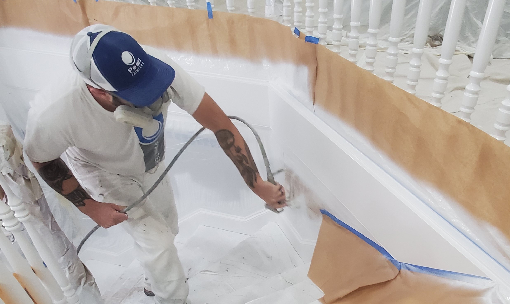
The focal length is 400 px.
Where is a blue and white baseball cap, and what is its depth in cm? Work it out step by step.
Position in the image: (119, 65)
Opposite edges: (73, 39), (165, 90)
Apparent span = √((165 − 73)² + (90 − 39)²) = 105 px
Actual span ≈ 27.5 cm
Depth = focal length × actual span ÷ apparent span = 400 × 27.5 ÷ 105 = 104.8 cm
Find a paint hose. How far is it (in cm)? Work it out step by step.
Position in the image: (174, 160)
Opposite edges: (77, 248), (262, 145)
Apparent span = √((262 − 77)² + (248 − 145)²) = 212 px
Actual span ≈ 87.3 cm
Depth = focal length × actual span ÷ apparent span = 400 × 87.3 ÷ 212 = 164.7 cm
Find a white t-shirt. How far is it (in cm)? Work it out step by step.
Position in the image: (99, 125)
Opposite edges: (25, 136), (193, 111)
Apparent span = √((193 − 25)² + (136 − 111)²) = 170 px
Actual span ≈ 52.3 cm
Depth = focal length × actual span ÷ apparent span = 400 × 52.3 ÷ 170 = 123.1 cm
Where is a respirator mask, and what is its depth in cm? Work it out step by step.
Position in the image: (143, 114)
Opposite edges: (113, 116), (167, 111)
Apparent span = √((167 − 113)² + (116 − 111)²) = 54 px
Actual span ≈ 15.9 cm
Depth = focal length × actual span ÷ apparent span = 400 × 15.9 ÷ 54 = 117.8 cm
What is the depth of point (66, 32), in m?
1.72
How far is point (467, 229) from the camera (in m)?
1.03
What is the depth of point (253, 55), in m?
1.56
